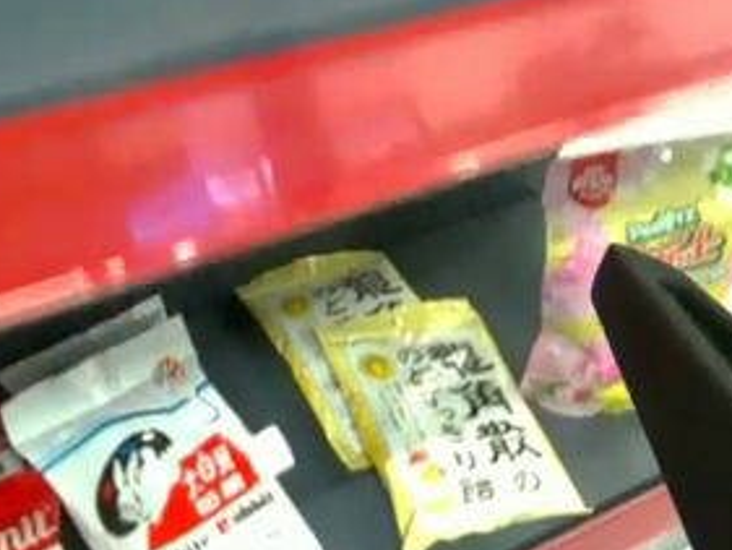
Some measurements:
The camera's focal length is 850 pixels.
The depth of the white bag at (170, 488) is five hundred twenty-five millimetres.
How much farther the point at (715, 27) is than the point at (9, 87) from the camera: ninety-three millimetres.
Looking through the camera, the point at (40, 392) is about five hundred twenty-five millimetres away.
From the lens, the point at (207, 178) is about one hundred eighty-nine millimetres away.
